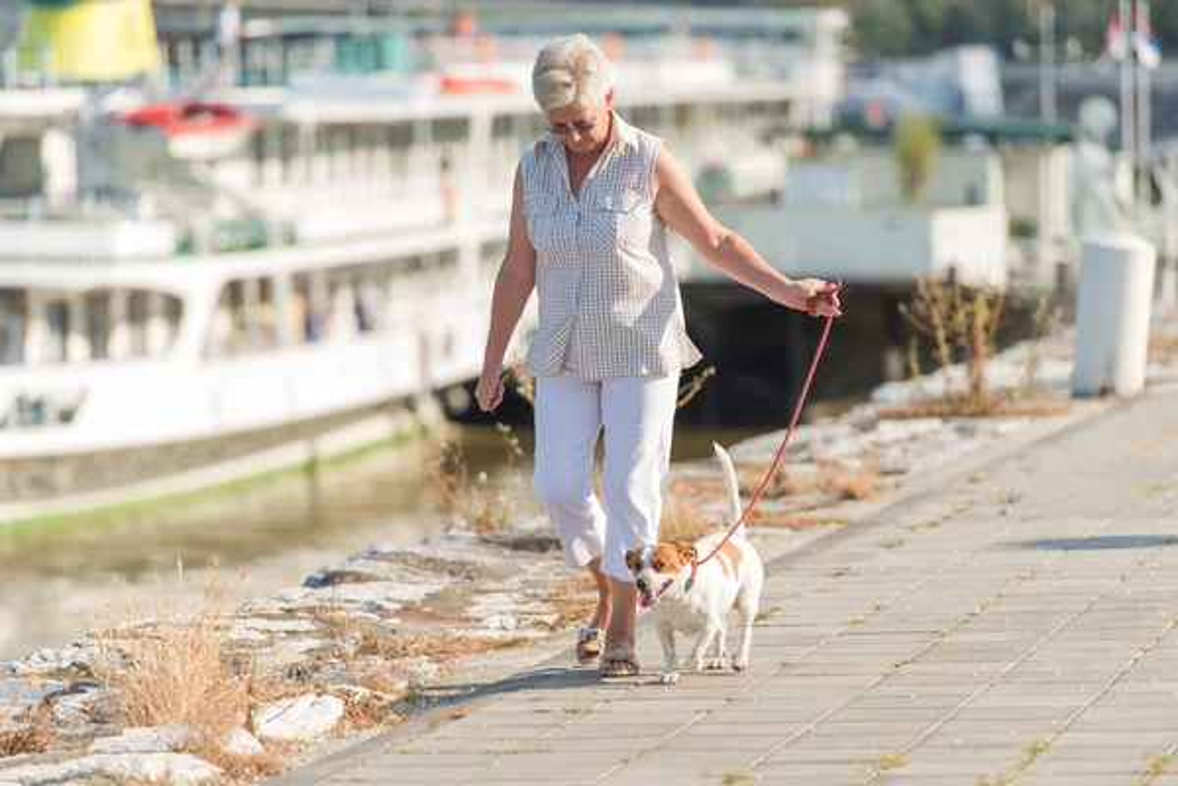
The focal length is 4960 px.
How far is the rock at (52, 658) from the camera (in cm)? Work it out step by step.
Edge pixels: (4, 670), (89, 653)
Real size ≈ 24.6 cm
Size in the image = √((89 - 4)² + (670 - 653)²) = 87 px
Distance from the camera = focal length · real size / size in the image = 4960 · 24.6 / 87 = 1402.5 cm
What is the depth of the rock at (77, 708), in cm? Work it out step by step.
Edge pixels: (54, 705), (97, 705)
Real size ≈ 11.1 cm
Size in the image = 97 - 54 = 43 px
Distance from the camera = focal length · real size / size in the image = 4960 · 11.1 / 43 = 1280.4 cm
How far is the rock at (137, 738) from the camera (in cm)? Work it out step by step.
Edge pixels: (90, 744), (185, 741)
Real size ≈ 22.3 cm
Size in the image = √((185 - 90)² + (744 - 741)²) = 95 px
Distance from the camera = focal length · real size / size in the image = 4960 · 22.3 / 95 = 1164.3 cm
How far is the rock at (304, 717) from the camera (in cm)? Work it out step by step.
Edge pixels: (254, 728), (344, 710)
Real size ≈ 22.2 cm
Size in the image = √((344 - 254)² + (728 - 710)²) = 92 px
Distance from the camera = focal length · real size / size in the image = 4960 · 22.2 / 92 = 1196.9 cm
